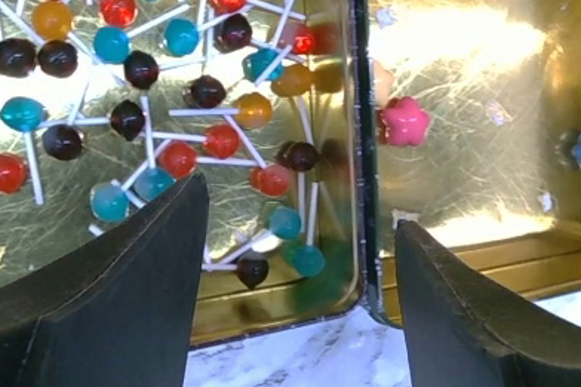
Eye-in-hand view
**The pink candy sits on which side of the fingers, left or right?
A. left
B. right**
B.

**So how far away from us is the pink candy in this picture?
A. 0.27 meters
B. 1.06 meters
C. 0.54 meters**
A.

